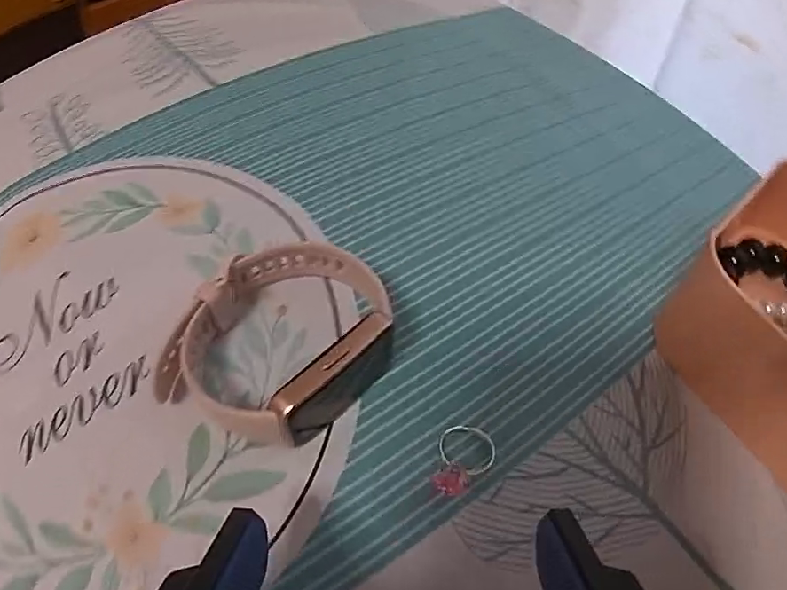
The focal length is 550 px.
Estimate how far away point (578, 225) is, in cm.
21.0
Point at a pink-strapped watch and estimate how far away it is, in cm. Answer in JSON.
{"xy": [331, 382], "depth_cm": 14.4}
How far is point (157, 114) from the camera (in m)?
0.228
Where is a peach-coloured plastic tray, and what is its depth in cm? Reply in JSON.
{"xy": [740, 346], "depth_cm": 14.9}
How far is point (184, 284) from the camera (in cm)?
17.9
